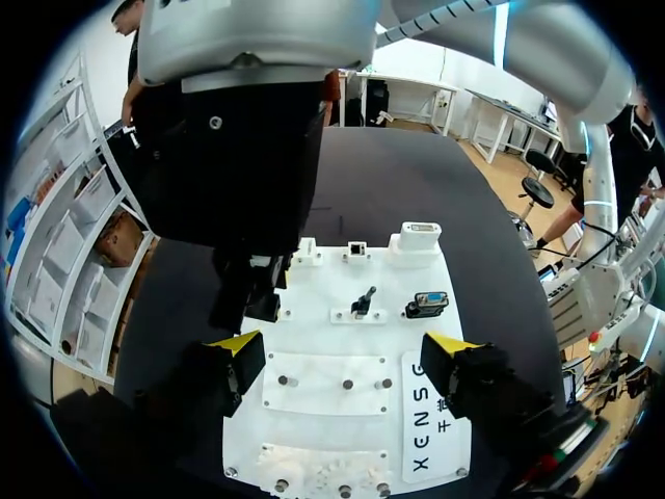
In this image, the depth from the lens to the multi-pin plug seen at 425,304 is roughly 19 centimeters.
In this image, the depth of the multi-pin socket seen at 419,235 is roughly 23 centimeters.
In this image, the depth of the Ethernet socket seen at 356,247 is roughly 27 centimeters.
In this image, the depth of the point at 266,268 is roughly 11 centimeters.
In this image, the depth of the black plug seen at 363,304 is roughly 20 centimeters.
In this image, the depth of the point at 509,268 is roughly 27 centimeters.
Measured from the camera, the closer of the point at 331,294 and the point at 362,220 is the point at 331,294.
